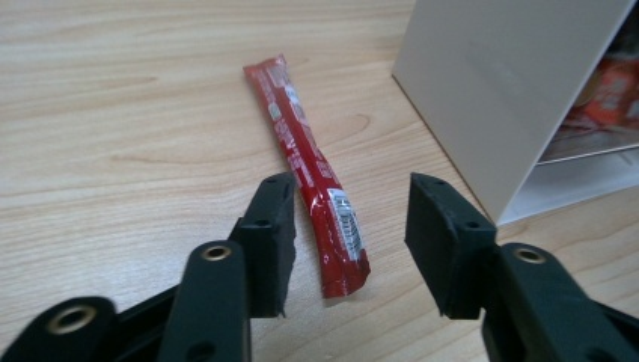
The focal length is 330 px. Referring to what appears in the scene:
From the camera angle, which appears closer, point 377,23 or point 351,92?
point 351,92

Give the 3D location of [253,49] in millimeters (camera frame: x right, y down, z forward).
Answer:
(-46, -92, 226)

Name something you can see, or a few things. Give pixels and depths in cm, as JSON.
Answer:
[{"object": "white box wall", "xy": [489, 91], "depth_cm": 15.4}, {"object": "sachet", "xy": [314, 177], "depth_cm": 15.4}]

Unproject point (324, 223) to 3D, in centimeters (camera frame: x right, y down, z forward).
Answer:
(0.2, 1.8, 14.2)

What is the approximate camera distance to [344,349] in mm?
125

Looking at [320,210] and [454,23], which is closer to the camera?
[320,210]

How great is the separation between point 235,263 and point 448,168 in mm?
152

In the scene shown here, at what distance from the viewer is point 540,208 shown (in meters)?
0.175

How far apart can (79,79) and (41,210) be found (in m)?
0.087

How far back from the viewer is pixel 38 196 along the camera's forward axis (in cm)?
14.2

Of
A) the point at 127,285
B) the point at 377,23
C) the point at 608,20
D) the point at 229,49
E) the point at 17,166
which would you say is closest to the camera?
the point at 608,20

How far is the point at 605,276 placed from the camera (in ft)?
0.521

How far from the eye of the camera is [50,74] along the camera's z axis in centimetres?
18.5

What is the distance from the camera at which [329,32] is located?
252 millimetres

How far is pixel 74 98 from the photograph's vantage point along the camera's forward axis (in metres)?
0.177

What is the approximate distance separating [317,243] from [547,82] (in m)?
0.114

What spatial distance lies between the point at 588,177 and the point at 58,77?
0.315 m

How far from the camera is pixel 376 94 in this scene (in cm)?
21.6
